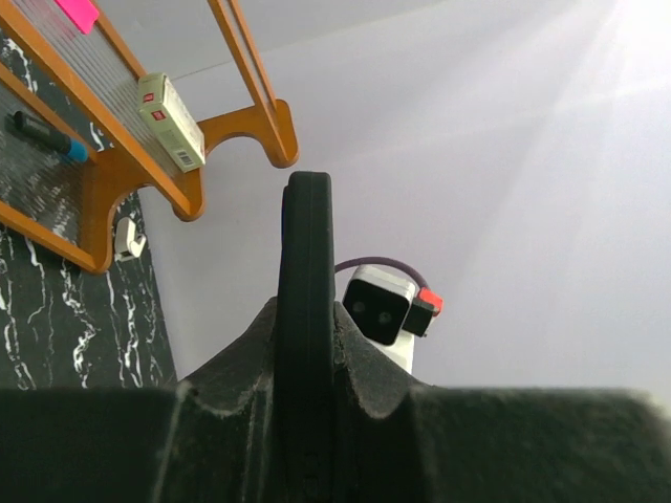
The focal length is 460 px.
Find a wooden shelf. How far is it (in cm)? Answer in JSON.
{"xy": [100, 214], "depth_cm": 60.5}
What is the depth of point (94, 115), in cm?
40.0
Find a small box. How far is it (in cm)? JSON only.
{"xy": [170, 126], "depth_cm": 52.0}
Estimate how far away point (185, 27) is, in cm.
72.0
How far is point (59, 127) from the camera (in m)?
0.571
